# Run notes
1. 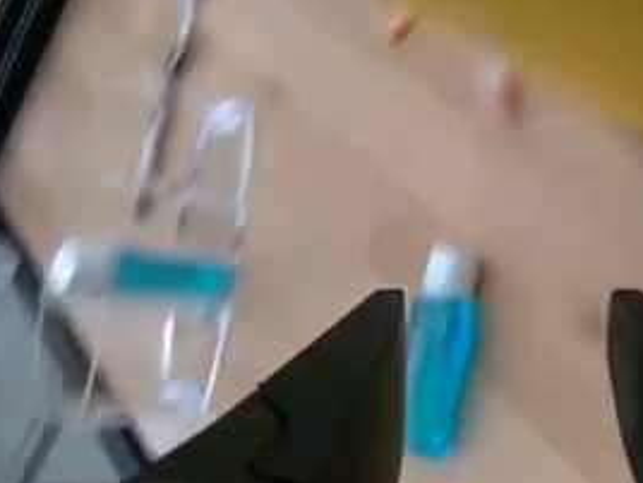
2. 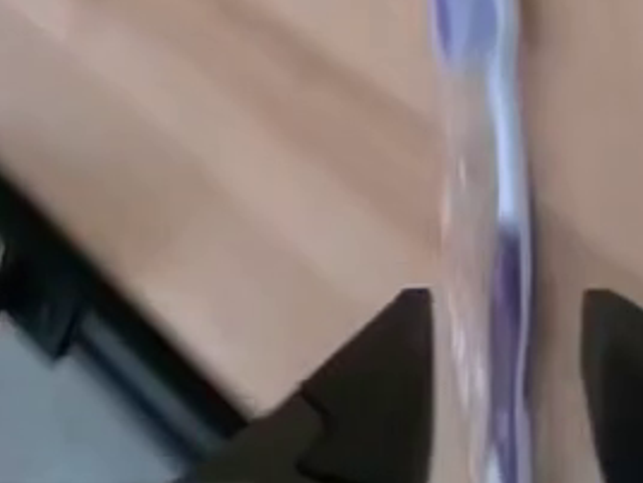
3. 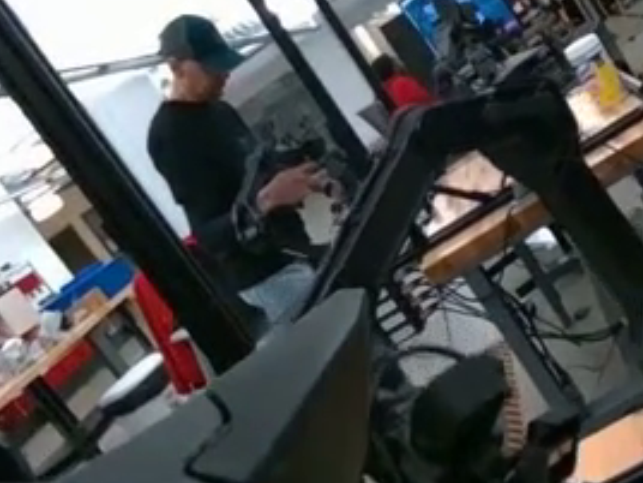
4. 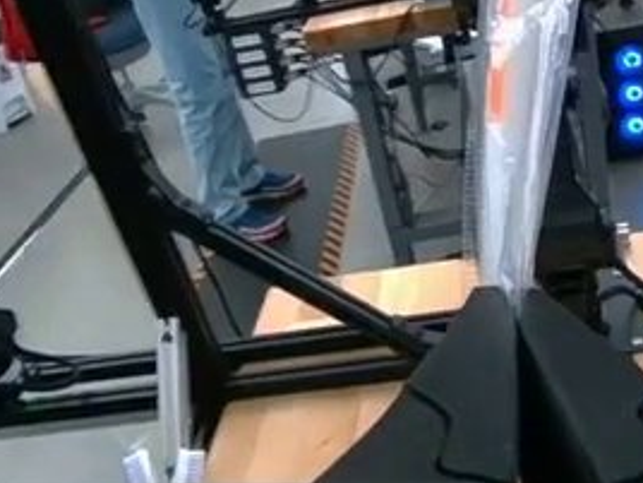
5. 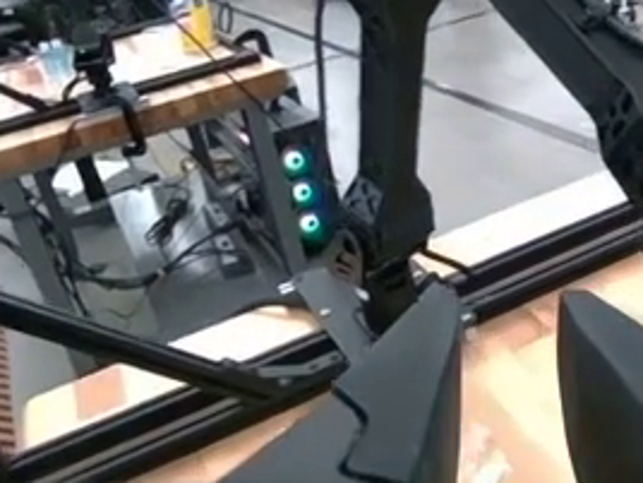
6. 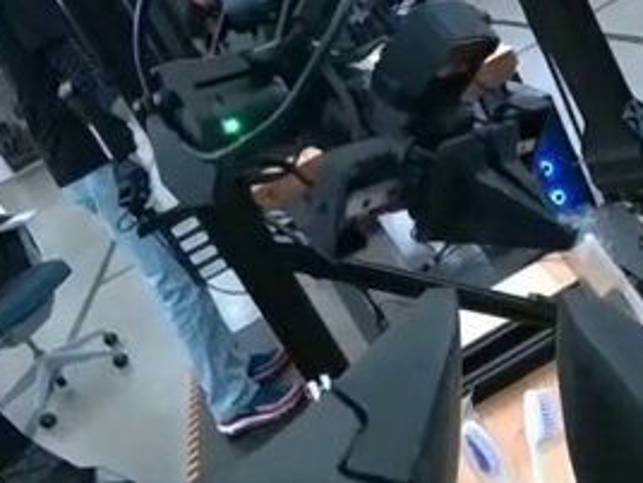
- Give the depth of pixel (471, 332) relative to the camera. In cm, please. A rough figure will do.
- 85 cm
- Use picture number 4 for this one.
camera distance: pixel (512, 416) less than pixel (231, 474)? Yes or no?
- yes
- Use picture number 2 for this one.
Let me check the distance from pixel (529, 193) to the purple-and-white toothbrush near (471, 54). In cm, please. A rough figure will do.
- 3 cm
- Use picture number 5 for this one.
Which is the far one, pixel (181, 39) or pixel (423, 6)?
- pixel (181, 39)
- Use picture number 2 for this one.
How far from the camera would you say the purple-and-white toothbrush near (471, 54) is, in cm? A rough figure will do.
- 16 cm
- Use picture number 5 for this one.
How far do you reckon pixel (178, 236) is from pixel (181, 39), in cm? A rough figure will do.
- 73 cm
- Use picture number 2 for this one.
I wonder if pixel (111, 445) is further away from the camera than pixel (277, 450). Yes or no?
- yes
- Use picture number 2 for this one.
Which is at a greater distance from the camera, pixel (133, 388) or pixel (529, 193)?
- pixel (133, 388)
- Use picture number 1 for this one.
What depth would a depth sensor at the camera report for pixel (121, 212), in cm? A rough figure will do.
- 57 cm
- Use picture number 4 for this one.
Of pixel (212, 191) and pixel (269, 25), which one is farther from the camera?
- pixel (212, 191)
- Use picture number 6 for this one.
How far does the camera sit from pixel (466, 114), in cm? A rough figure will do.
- 42 cm
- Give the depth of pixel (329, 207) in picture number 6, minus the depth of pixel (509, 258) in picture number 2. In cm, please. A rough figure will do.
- 20 cm
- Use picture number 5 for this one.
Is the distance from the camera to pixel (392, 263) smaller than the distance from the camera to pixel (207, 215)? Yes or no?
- yes
